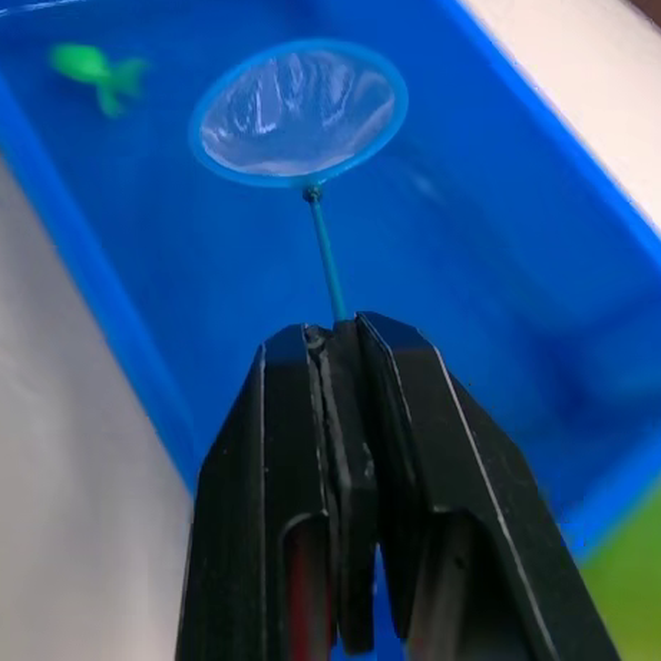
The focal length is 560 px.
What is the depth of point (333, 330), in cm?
8.5
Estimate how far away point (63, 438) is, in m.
0.209
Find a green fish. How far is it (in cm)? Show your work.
Pixel: (79, 62)
Edge pixels: (56, 70), (141, 91)
Apparent size = √((141 − 56)² + (91 − 70)²) = 88 px
Physical size ≈ 3.4 cm
Depth = focal length × physical size ÷ apparent size = 560 × 3.4 ÷ 88 = 21.6 cm
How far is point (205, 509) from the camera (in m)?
0.061
